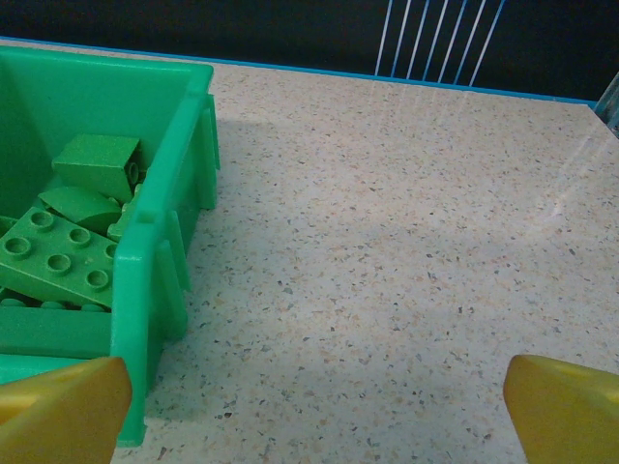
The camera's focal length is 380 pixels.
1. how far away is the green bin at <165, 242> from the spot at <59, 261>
roughly 6.3 centimetres
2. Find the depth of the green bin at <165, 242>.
About 13.1 centimetres from the camera.
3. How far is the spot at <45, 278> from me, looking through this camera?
Its depth is about 15.3 centimetres.
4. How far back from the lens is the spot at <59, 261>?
Estimated at 15.8 centimetres.
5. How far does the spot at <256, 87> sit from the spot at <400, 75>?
Straight line: 17.6 centimetres.
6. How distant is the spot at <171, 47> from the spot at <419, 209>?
Straight line: 34.1 centimetres.
